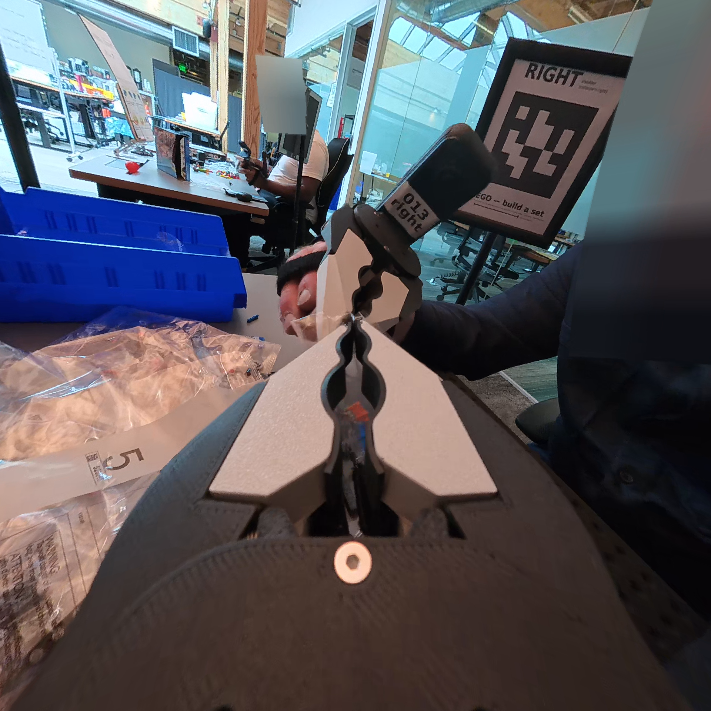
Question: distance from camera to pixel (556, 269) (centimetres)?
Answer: 40.9 centimetres

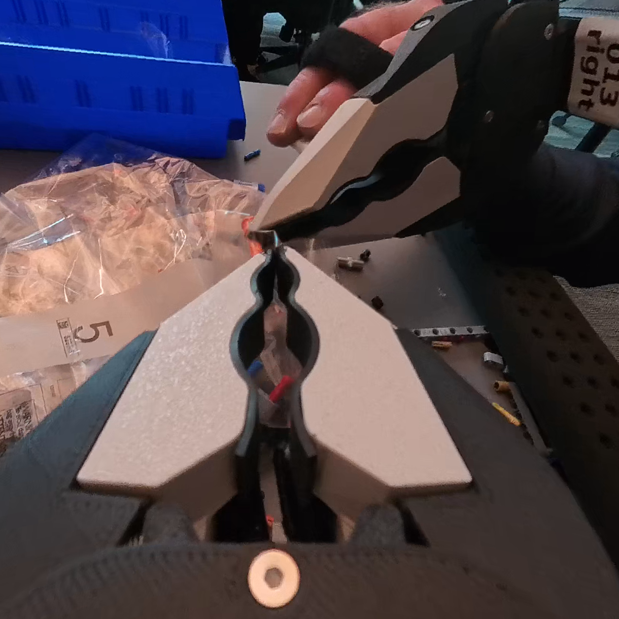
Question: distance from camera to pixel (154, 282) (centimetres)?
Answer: 24.9 centimetres

